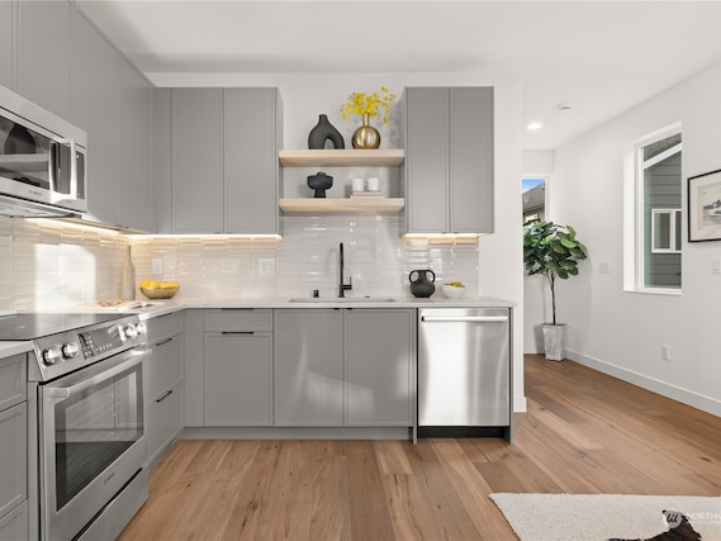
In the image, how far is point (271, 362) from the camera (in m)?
3.09

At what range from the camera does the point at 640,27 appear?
10.1ft

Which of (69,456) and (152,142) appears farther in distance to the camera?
(152,142)

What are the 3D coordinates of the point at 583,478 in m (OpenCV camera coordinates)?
(1.23, 1.15, 2.57)

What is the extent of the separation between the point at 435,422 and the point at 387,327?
0.71 meters

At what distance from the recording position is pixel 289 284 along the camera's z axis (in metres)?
3.70

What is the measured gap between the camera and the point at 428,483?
98.7 inches

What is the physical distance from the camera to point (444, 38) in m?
3.19

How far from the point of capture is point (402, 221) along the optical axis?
12.1 ft

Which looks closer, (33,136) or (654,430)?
(33,136)

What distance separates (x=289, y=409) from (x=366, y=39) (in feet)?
8.50

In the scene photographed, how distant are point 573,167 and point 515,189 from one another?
248cm

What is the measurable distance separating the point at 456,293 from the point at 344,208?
1059 millimetres

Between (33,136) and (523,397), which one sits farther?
(523,397)

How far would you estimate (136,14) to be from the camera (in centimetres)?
285

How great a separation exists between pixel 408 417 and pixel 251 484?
1.12m

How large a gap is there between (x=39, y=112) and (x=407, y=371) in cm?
246

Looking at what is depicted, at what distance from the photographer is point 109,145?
270cm

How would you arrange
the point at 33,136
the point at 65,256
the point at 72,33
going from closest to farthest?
the point at 33,136, the point at 72,33, the point at 65,256

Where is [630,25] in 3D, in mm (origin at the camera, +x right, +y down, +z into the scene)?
(1774, -1609, 3069)

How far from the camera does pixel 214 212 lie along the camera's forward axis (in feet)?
11.0

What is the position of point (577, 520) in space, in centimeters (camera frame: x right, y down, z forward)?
(98, 114, 212)

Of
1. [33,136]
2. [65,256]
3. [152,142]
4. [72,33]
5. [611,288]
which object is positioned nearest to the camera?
[33,136]
